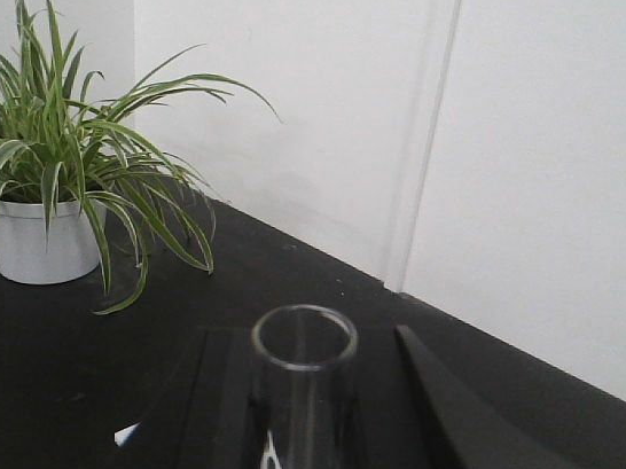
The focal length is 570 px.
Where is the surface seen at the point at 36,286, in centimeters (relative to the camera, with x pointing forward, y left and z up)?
(77.5, 38.1, -7.1)

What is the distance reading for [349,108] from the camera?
2.870 ft

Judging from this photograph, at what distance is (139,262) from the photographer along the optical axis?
871 mm

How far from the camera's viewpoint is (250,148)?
1.042m

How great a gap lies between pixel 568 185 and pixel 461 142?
146 mm

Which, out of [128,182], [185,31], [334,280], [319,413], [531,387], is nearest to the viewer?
[319,413]

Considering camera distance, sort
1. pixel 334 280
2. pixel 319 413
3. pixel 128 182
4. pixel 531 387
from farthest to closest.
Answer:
1. pixel 334 280
2. pixel 128 182
3. pixel 531 387
4. pixel 319 413

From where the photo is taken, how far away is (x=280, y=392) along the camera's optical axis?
0.305ft

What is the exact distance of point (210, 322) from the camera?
29.55 inches

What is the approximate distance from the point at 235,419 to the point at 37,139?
72.9cm

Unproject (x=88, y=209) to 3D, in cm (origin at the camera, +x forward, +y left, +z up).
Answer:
(64.3, 25.7, 2.9)

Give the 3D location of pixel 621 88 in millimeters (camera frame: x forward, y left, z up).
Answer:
(635, -340, 161)

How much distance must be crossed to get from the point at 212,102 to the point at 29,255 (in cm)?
47.0

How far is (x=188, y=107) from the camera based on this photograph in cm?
113.1

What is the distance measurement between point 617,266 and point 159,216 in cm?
64.9

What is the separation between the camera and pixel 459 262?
32.27 inches

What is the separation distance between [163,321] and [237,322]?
97 millimetres

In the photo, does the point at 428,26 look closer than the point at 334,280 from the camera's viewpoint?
Yes

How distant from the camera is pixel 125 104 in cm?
76.7

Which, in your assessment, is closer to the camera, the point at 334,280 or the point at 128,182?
the point at 128,182

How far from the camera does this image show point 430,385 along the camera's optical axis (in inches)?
3.53

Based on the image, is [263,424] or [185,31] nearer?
[263,424]

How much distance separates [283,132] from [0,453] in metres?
0.639
